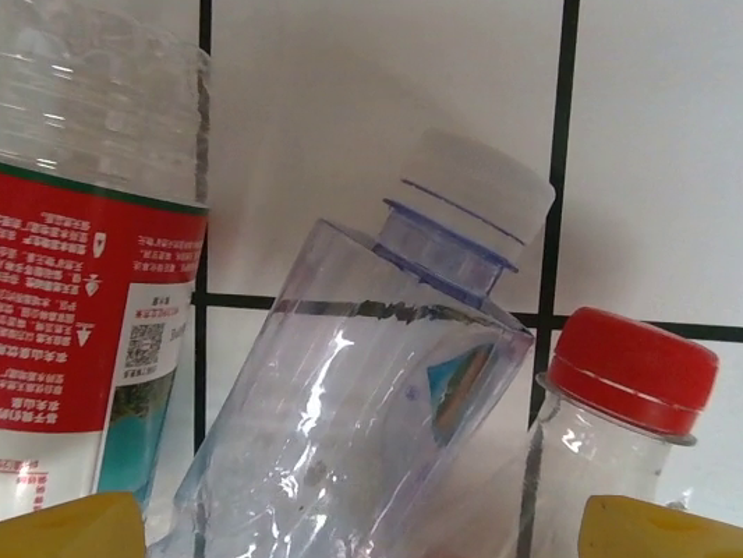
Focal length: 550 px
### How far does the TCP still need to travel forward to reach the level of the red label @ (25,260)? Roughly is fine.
Measured along the approach axis, the fingertips are short of the red label @ (25,260) by 3cm.

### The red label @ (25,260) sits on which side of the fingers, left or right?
Horizontally, the red label @ (25,260) is offset from the gripper to the left.

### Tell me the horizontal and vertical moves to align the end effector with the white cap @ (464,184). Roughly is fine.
The lateral and vertical move bringing the gripper in line with the white cap @ (464,184) is 3cm right and 4cm up.

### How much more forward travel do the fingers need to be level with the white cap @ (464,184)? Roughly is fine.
Measured along the approach axis, the fingertips are short of the white cap @ (464,184) by 8cm.

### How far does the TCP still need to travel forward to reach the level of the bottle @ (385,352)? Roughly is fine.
Measured along the approach axis, the fingertips are short of the bottle @ (385,352) by 7cm.

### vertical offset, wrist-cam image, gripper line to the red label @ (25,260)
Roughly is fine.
From the hand camera's perspective, the red label @ (25,260) is offset from the gripper centerline by 4cm up.

